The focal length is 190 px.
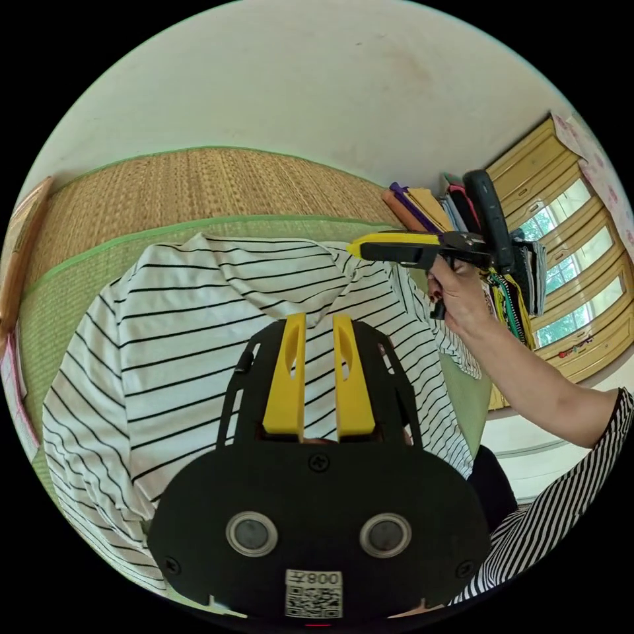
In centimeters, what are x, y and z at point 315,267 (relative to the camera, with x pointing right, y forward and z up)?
(-0.5, 37.2, 11.3)

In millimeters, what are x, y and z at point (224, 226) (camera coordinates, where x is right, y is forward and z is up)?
(-178, 299, 183)

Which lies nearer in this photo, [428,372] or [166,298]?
[166,298]

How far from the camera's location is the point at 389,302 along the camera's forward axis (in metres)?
0.458

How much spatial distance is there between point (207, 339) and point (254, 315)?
0.078 meters

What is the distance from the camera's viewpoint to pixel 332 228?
1.503ft

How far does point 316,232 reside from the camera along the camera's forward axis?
1.380ft

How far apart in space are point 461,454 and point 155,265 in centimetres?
88.1

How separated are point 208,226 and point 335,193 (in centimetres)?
47.2

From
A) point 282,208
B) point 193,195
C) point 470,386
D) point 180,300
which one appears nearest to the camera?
point 180,300

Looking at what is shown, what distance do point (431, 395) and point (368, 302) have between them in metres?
0.298

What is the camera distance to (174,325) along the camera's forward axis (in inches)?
8.05

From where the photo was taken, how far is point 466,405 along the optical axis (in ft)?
1.619

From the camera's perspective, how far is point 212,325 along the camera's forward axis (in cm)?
23.3

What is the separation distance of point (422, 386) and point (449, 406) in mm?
146

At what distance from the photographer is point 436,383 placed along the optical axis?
43.3 centimetres

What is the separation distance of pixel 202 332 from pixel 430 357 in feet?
1.745

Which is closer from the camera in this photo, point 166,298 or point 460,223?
point 166,298

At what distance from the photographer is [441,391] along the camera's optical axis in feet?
1.414

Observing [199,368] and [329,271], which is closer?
[199,368]

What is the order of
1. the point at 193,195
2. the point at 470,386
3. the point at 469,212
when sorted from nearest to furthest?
the point at 193,195, the point at 470,386, the point at 469,212

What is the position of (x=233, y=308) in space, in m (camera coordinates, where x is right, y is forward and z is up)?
(-0.123, 0.254, 0.021)

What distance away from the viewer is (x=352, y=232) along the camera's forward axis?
1.637 ft
